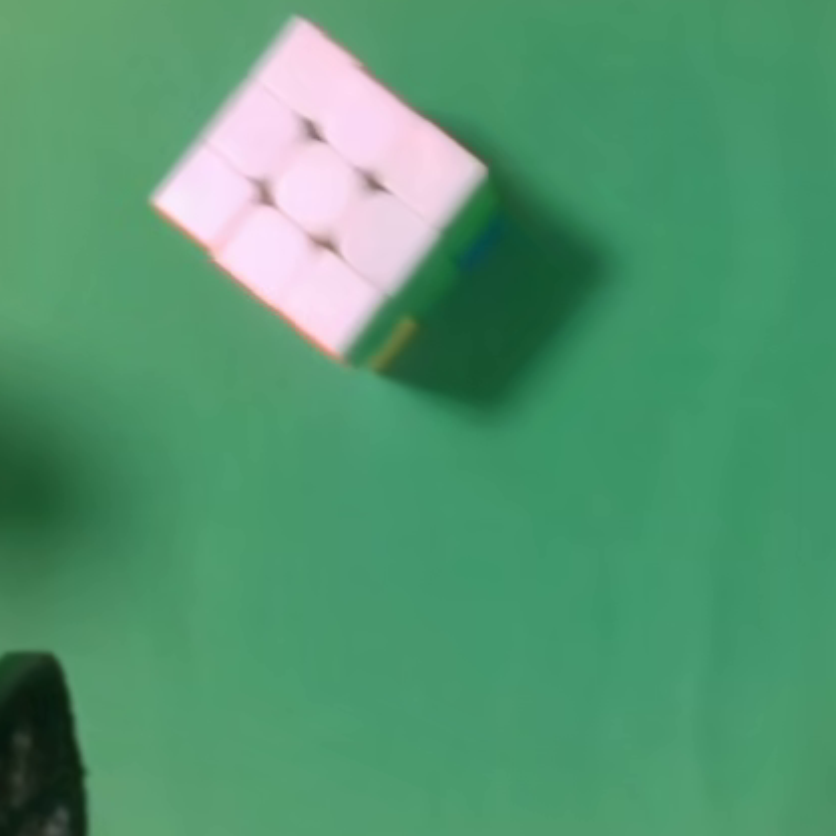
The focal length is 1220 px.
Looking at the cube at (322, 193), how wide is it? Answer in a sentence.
In reality, the cube at (322, 193) is 7.4 cm wide.
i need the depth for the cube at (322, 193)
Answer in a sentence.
The cube at (322, 193) appears at a camera distance of 28.8 cm.
